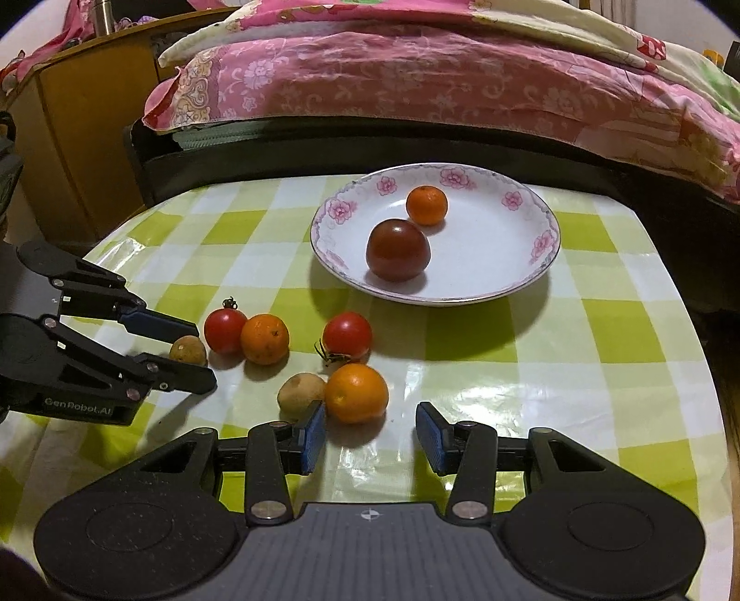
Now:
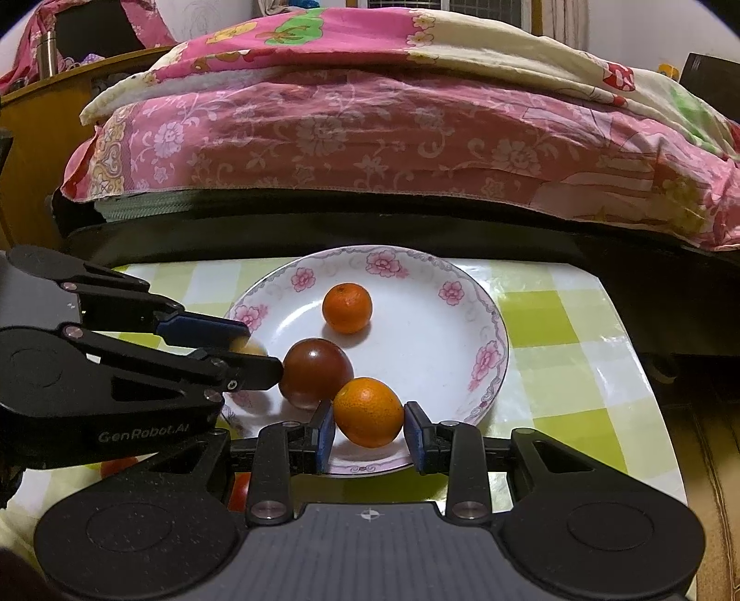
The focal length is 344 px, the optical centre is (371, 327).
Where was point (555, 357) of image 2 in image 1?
[597, 259]
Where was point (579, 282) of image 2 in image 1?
[617, 211]
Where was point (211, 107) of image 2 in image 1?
[300, 49]
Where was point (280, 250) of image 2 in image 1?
[360, 169]
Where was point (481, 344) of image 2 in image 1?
[537, 234]
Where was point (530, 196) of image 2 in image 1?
[575, 135]
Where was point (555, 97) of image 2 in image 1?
[596, 59]
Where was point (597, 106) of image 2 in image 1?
[631, 69]
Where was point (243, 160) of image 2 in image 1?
[331, 92]
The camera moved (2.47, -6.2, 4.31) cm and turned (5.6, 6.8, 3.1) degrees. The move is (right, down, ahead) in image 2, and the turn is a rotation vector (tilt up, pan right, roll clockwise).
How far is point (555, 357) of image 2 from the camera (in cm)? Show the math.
Same point in image 1: (597, 259)
Lens distortion: too large to triangulate
Depth ≈ 21.6 cm
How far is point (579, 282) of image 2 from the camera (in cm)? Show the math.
Same point in image 1: (617, 211)
Lens distortion: too large to triangulate
Depth ≈ 26.2 cm
